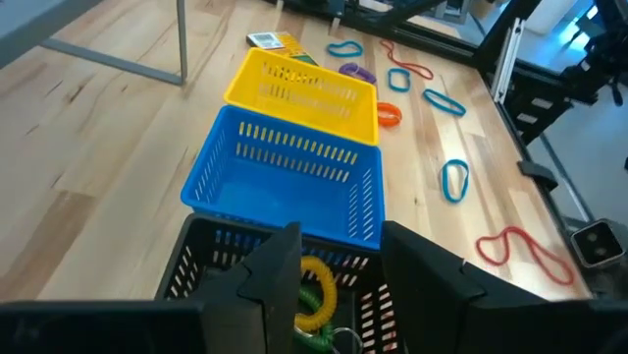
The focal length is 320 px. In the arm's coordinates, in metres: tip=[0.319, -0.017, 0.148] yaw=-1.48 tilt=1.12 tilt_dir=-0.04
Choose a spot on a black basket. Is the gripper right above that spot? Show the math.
Black basket: at (217, 241)
Spot straight below the gripper: below the image
Offset right in the image ~ -0.053 m
Offset up in the image ~ 0.064 m
Image right, in the arm's axes = (cos(yaw), sin(yaw)) = (cos(-1.48), sin(-1.48)) = (0.091, -0.996)
Image up, in the arm's axes = (-sin(yaw), cos(yaw)) = (0.996, 0.091)
Move = offset right * image right + offset up * image up = -0.053 * (0.091, -0.996) + 0.064 * (0.996, 0.091) = (0.059, 0.059) m
Target = tip + move = (0.319, -0.017) + (0.059, 0.059) = (0.378, 0.042) m
Distance to move = sqrt(0.059**2 + 0.059**2) = 0.083 m
Lined up (within 0.02 m)? 0.083 >= 0.02, so no
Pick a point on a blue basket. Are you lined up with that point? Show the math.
Blue basket: at (280, 173)
Spot straight below the gripper: below the image
Offset right in the image ~ -0.012 m
Offset up in the image ~ 0.168 m
Image right, in the arm's axes = (cos(yaw), sin(yaw)) = (cos(-1.48), sin(-1.48)) = (0.091, -0.996)
Image up, in the arm's axes = (-sin(yaw), cos(yaw)) = (0.996, 0.091)
Move = offset right * image right + offset up * image up = -0.012 * (0.091, -0.996) + 0.168 * (0.996, 0.091) = (0.166, 0.027) m
Target = tip + move = (0.319, -0.017) + (0.166, 0.027) = (0.485, 0.010) m
Distance to move = sqrt(0.166**2 + 0.027**2) = 0.168 m
Lined up (within 0.02 m)? 0.168 >= 0.02, so no
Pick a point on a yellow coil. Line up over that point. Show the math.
Yellow coil: at (310, 323)
Spot straight below the gripper: below the image
Offset right in the image ~ 0.021 m
Offset up in the image ~ 0.019 m
Image right, in the arm's axes = (cos(yaw), sin(yaw)) = (cos(-1.48), sin(-1.48)) = (0.091, -0.996)
Image up, in the arm's axes = (-sin(yaw), cos(yaw)) = (0.996, 0.091)
Move = offset right * image right + offset up * image up = 0.021 * (0.091, -0.996) + 0.019 * (0.996, 0.091) = (0.021, -0.019) m
Target = tip + move = (0.319, -0.017) + (0.021, -0.019) = (0.340, -0.036) m
Distance to move = sqrt(0.021**2 + (-0.019)**2) = 0.028 m
Already lined up (within 0.02 m)? 0.028 >= 0.02, so no
